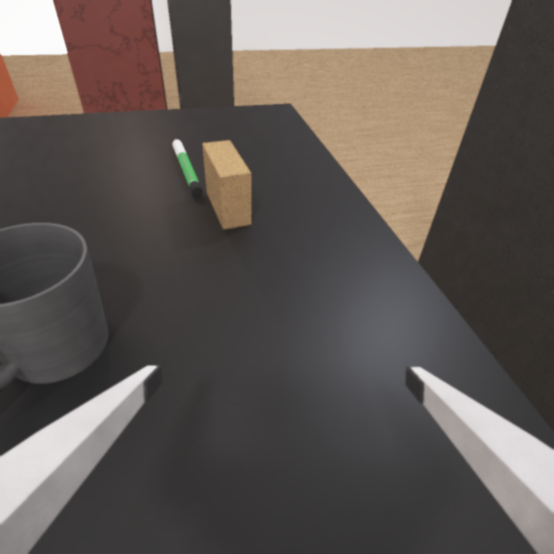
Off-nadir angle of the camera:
48°
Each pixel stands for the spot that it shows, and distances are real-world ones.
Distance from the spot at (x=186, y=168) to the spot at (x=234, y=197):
11.5 cm
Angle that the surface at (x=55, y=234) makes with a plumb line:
2°
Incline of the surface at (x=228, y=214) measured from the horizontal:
89°
